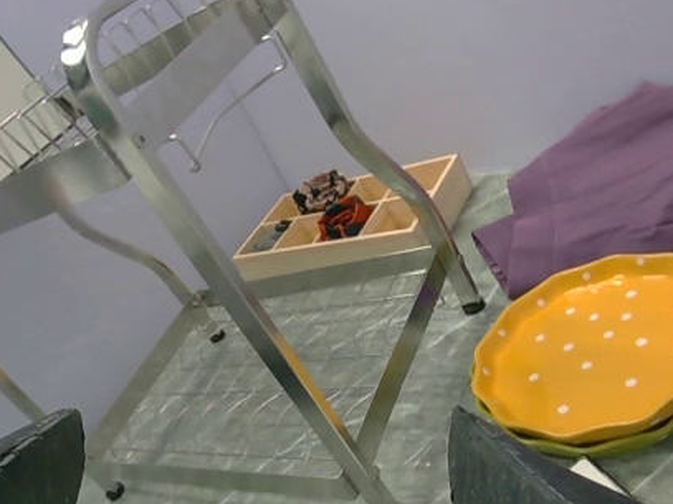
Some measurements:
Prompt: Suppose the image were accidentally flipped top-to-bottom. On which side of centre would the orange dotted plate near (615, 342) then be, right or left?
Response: right

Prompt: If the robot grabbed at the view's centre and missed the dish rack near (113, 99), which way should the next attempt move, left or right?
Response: left

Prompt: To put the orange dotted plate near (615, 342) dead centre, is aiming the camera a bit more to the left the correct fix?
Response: no

